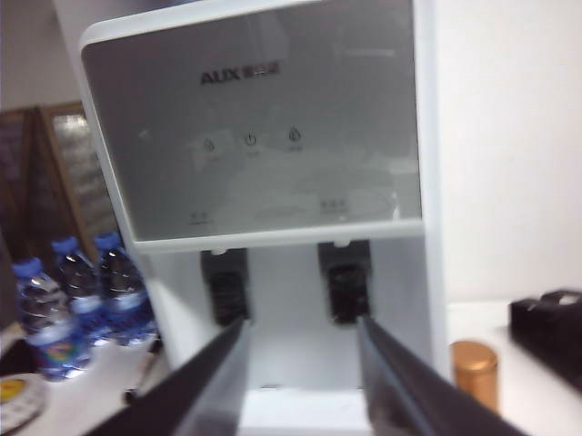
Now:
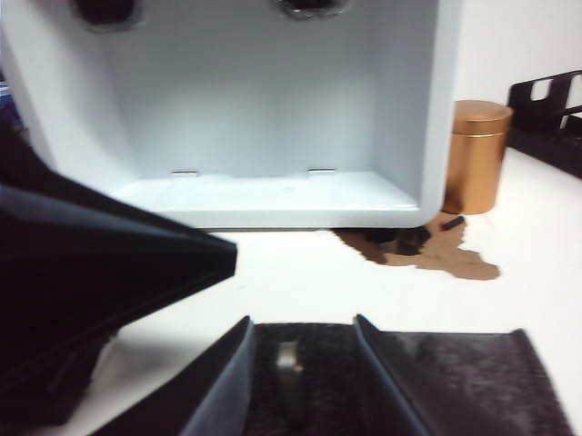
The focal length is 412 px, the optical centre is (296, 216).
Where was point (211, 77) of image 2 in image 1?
[291, 336]
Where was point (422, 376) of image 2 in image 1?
on the gripper
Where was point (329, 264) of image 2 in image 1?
out of view
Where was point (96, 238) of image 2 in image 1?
out of view
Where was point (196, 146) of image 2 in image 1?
[279, 370]
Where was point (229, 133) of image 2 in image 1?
[302, 364]
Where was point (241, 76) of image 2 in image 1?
[310, 337]
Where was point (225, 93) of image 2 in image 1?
[300, 344]
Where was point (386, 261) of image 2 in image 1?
out of view
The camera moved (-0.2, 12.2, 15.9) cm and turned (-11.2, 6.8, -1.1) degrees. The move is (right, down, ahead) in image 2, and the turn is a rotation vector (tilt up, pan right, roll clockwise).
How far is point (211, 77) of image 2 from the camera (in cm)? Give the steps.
Match in image 1: (291, 336)
Lens distortion: small
Corrected for the turn = (291, 336) rotated by (11.2, -6.8, 1.1) degrees = (241, 252)
Disparity in y = 252 - 77 = 175 px
Pixels from centre = 252 - 216 = 36 px
Depth = (focal length * move down - pixels from centre * move ahead) / disparity = (412 * 12.2 - 36 * 15.9) / 175 = (5026.4 - 572.4) / 175 = 4454 / 175 = 25.5 cm
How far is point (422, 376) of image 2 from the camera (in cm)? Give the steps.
Match in image 1: it moves with the camera, so can't triangulate
Depth by eye: about 7.4 cm
